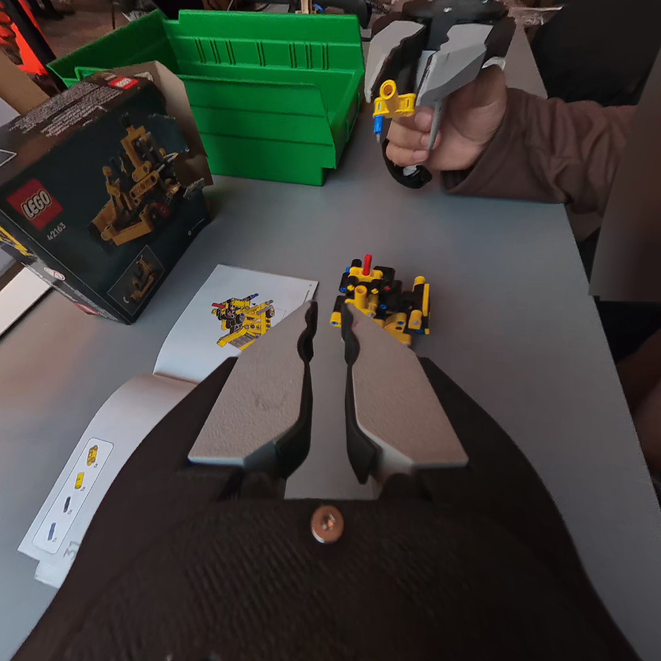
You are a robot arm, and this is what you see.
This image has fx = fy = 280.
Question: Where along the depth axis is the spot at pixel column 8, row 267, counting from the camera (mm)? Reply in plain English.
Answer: From the lens, the spot at pixel column 8, row 267 is about 190 mm away.

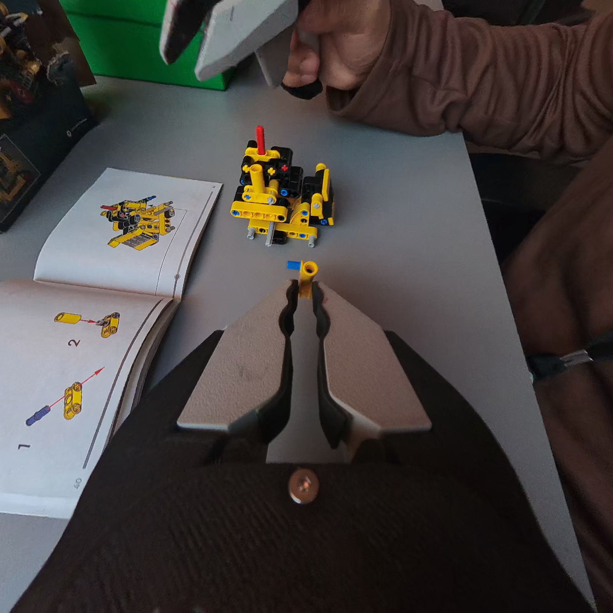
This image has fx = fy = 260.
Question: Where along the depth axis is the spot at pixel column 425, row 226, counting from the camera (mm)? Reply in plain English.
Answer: From the lens, the spot at pixel column 425, row 226 is about 225 mm away.

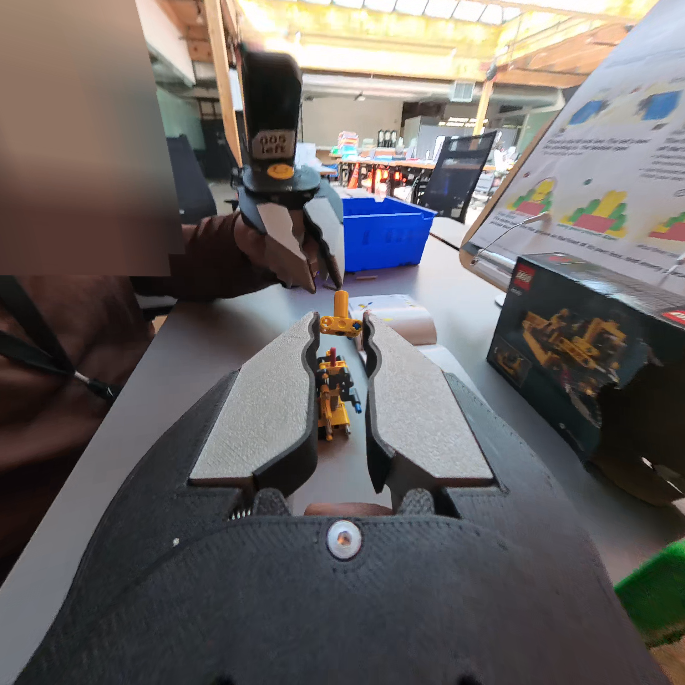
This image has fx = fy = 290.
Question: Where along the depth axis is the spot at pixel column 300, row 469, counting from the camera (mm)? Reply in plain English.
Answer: From the lens, the spot at pixel column 300, row 469 is about 72 mm away.

